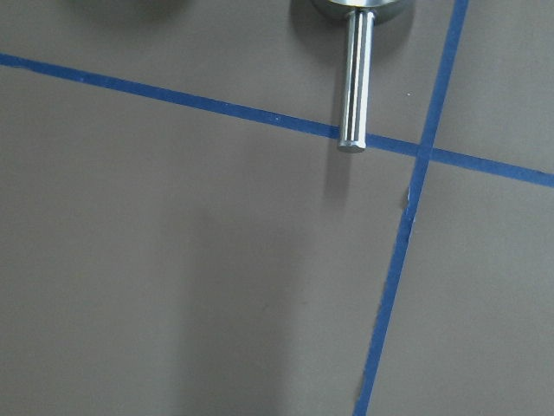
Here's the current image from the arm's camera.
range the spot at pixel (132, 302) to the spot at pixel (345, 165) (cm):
21
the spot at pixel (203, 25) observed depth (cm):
33
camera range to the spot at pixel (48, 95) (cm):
34
